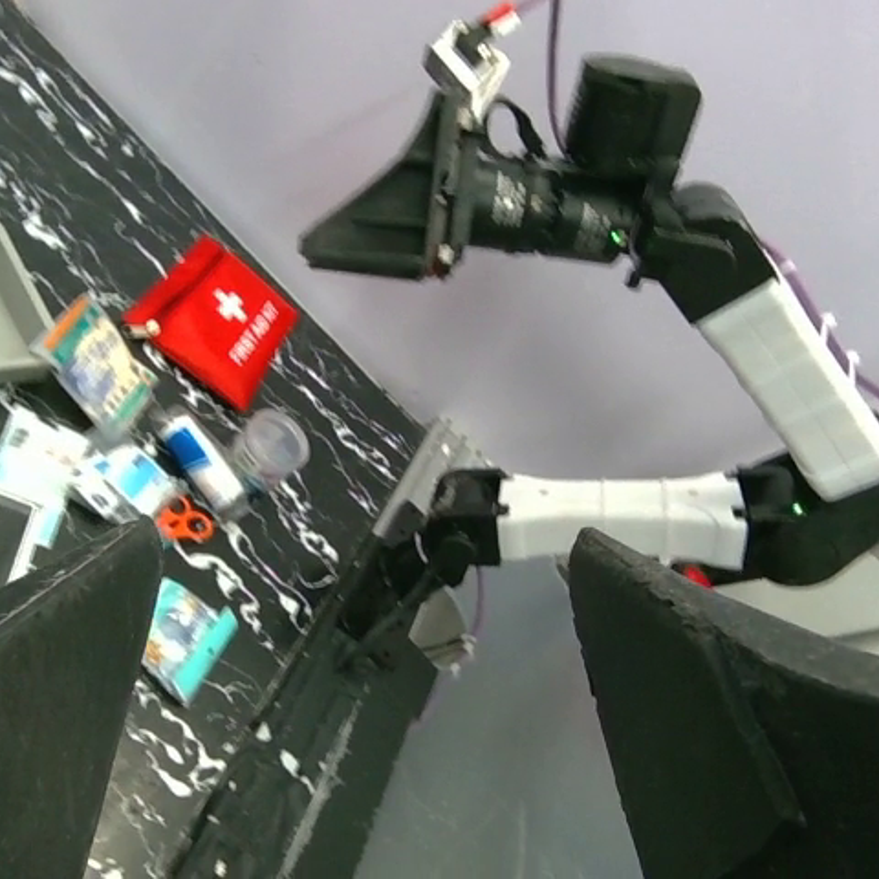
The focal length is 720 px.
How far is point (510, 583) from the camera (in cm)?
84.6
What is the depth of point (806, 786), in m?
0.066
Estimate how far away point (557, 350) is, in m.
0.837
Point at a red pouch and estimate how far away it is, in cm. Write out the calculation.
Position in the image: (217, 319)
Opposite edges: (167, 279), (269, 362)
Size in pixels = sqrt((269 - 167)**2 + (362 - 279)**2) = 132 px
Physical size ~ 12.8 cm
Depth = focal length * physical size / size in pixels = 720 * 12.8 / 132 = 69.8 cm
